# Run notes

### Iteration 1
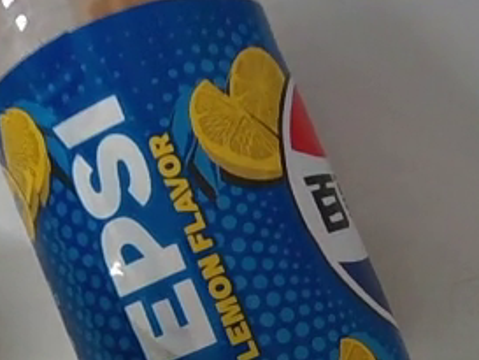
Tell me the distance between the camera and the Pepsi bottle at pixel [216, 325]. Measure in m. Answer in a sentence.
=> The Pepsi bottle at pixel [216, 325] has a depth from the camera of 0.101 m.
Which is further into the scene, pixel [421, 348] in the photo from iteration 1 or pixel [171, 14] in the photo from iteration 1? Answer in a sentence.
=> Depth comparison of pixel [421, 348] in the photo from iteration 1 and pixel [171, 14] in the photo from iteration 1: the farther is pixel [421, 348] in the photo from iteration 1.
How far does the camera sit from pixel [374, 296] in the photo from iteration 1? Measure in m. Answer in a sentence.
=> The depth at pixel [374, 296] in the photo from iteration 1 is 0.115 m.

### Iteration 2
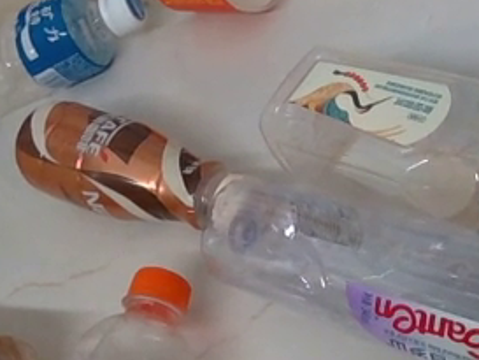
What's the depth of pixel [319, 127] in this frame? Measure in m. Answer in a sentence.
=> Pixel [319, 127] lies at roughly 0.310 m from the camera.

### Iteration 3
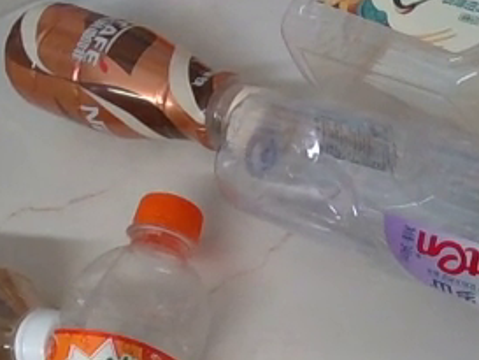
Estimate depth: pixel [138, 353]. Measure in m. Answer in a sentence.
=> The distance from the camera to pixel [138, 353] is 0.256 m.
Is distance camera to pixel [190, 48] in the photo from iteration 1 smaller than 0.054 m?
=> No

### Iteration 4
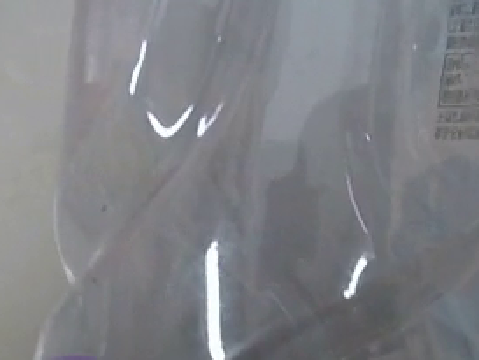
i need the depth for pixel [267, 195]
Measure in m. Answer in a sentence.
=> The depth of pixel [267, 195] is 0.109 m.
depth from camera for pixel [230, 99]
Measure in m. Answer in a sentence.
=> Pixel [230, 99] is at a depth of 0.111 m.
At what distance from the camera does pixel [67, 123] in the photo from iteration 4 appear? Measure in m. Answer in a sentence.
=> In camera coordinates, pixel [67, 123] in the photo from iteration 4 has a depth of 0.110 m.
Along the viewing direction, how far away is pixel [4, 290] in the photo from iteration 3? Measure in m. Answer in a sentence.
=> Pixel [4, 290] in the photo from iteration 3 has a depth from the camera of 0.314 m.
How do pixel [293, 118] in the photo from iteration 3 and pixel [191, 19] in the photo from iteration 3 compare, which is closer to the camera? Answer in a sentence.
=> Of pixel [191, 19] in the photo from iteration 3 and pixel [293, 118] in the photo from iteration 3, the one nearer the lens is pixel [293, 118] in the photo from iteration 3.
